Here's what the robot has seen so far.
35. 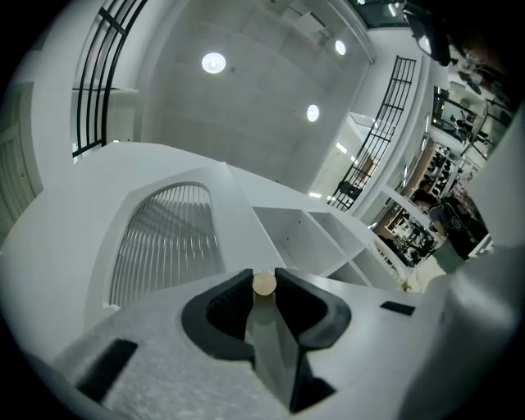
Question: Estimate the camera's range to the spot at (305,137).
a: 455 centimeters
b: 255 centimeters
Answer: a

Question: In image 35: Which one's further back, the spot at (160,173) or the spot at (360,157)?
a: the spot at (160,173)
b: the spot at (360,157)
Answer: b

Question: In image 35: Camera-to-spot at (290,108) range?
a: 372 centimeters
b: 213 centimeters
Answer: a

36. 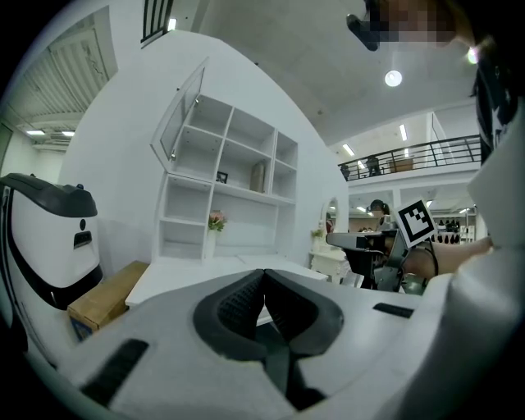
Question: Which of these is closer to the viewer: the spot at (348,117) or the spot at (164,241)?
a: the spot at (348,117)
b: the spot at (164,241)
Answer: b

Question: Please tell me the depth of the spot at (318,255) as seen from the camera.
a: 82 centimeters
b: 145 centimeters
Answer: b

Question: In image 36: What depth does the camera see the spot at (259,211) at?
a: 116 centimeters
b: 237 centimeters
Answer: a

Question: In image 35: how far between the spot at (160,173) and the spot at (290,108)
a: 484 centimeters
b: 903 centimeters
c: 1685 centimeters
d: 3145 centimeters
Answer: a

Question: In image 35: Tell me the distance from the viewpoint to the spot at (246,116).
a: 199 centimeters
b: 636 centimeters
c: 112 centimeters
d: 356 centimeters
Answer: d

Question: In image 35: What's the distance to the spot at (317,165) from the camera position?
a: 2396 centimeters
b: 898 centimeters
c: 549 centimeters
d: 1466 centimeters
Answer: c

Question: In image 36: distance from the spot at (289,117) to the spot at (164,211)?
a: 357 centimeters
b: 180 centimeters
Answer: b

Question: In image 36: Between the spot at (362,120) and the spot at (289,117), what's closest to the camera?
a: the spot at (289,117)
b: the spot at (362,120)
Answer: a

